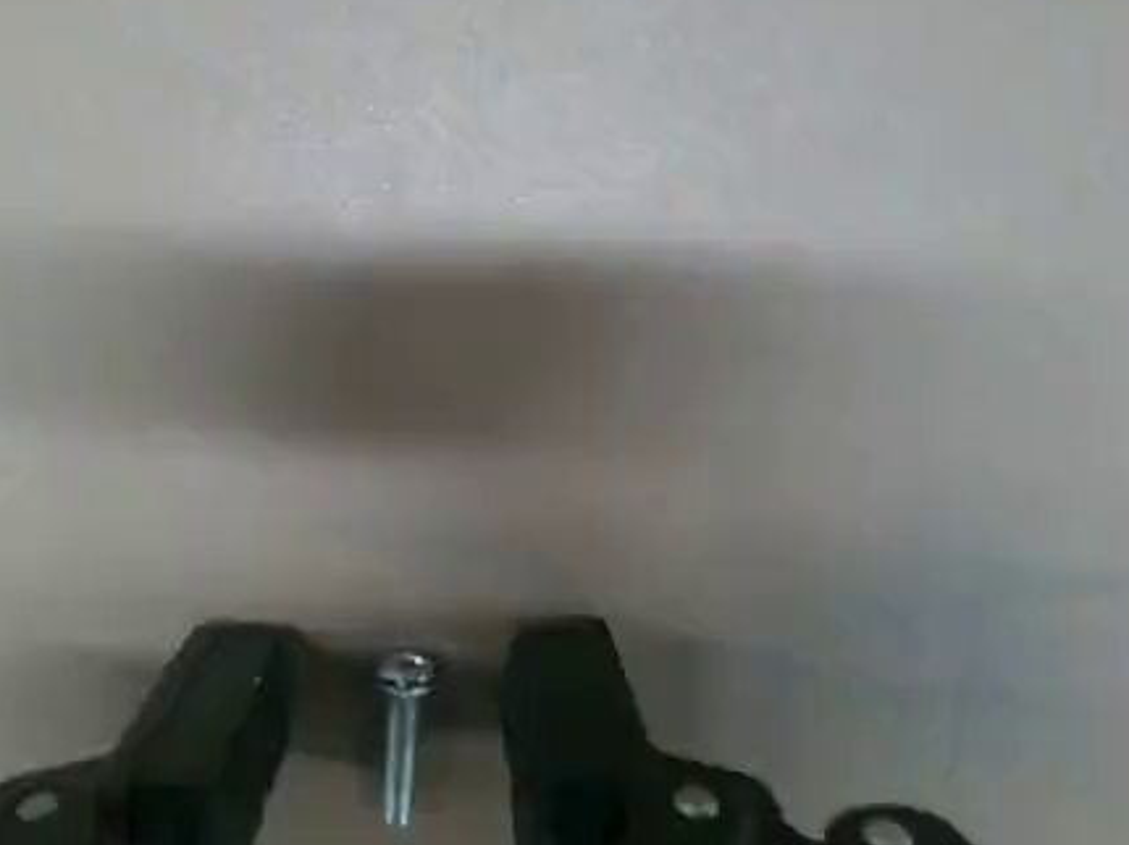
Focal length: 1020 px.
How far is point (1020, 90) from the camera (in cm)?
14.8
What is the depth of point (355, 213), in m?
0.153
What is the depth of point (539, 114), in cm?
15.1
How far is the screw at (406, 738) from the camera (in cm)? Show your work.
Real size ≈ 2.8 cm
Opposite edges: (406, 652), (406, 825)
Size in pixels = 825 - 652 = 173 px
Depth = focal length × real size / size in pixels = 1020 × 2.8 / 173 = 16.5 cm
